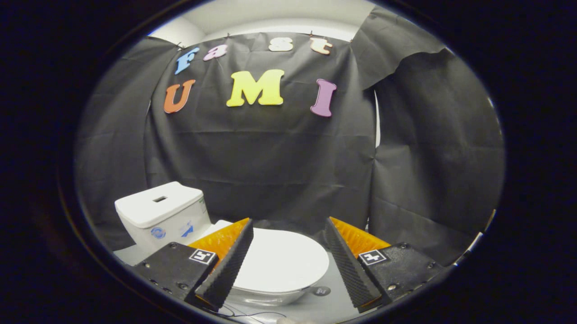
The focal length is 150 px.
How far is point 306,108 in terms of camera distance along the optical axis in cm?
92.8

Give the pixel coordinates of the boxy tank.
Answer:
[162,216]

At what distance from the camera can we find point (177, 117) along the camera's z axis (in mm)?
845

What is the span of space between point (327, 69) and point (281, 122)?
608mm

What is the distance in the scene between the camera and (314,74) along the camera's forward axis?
0.855 m

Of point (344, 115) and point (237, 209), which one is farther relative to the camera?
point (237, 209)

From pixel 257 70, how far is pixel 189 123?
0.700 metres

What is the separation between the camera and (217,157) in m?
0.964

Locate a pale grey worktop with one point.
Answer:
[315, 308]

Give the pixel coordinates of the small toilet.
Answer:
[273,262]

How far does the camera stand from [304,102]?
0.915 meters

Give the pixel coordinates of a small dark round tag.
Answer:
(321, 291)

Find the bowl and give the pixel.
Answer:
[266, 297]

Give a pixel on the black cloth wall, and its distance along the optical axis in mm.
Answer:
(270, 171), 1032 mm

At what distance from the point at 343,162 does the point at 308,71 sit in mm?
821

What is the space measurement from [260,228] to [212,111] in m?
1.172

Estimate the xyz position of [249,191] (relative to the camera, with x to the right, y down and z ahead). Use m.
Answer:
(-0.332, 0.244, 1.058)

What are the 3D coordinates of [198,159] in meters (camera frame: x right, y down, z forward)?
(-0.732, -0.036, 0.954)

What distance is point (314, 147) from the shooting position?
101.6 cm

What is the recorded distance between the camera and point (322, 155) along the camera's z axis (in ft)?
3.402

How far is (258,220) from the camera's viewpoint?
3.838ft

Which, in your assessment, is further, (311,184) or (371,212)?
(311,184)
